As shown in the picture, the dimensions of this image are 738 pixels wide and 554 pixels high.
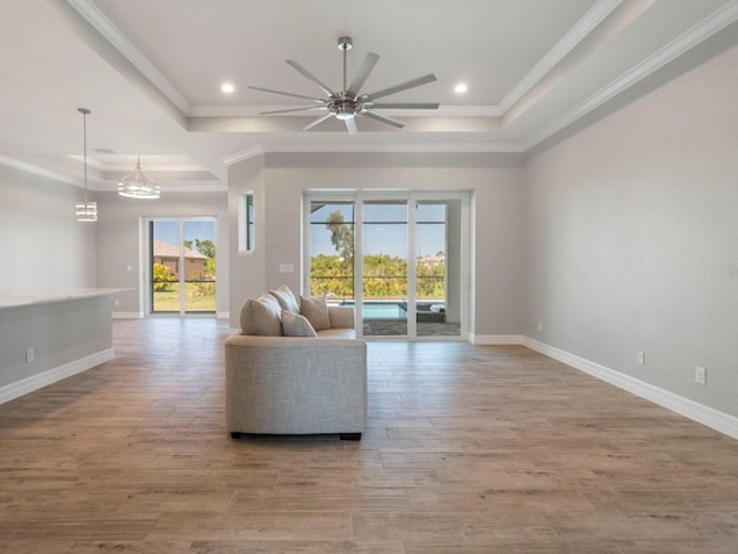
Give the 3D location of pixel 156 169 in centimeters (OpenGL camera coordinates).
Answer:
(-453, 230, -781)

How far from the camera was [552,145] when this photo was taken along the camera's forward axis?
204 inches

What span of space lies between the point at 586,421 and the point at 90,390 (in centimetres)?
440

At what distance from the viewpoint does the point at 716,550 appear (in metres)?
1.74

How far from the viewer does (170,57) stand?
365 centimetres

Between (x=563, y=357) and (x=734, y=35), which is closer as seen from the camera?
(x=734, y=35)

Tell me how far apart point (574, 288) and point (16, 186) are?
9012 mm

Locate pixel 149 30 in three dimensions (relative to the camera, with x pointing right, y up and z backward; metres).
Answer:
(-1.92, 2.15, -3.19)

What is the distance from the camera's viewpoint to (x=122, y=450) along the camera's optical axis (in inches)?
95.1

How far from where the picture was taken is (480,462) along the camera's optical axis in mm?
2402

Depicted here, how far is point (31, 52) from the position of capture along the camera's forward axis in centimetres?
299

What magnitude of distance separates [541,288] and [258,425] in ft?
14.3

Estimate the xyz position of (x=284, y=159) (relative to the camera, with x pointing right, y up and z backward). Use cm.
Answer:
(-130, 178, -568)

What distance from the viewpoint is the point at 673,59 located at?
3.29m

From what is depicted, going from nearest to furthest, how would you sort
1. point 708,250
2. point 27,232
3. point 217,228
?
point 708,250
point 27,232
point 217,228

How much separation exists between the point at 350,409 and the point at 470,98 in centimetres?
411

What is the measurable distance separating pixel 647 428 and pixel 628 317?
1262 mm

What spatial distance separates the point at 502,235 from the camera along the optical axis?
597 cm

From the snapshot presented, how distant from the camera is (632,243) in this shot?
3.85 meters

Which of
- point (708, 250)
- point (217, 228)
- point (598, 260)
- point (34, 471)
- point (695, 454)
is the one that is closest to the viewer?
point (34, 471)

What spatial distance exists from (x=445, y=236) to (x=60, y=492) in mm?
5477

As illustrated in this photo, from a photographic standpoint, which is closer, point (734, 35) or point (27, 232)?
point (734, 35)

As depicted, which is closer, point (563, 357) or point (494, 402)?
point (494, 402)
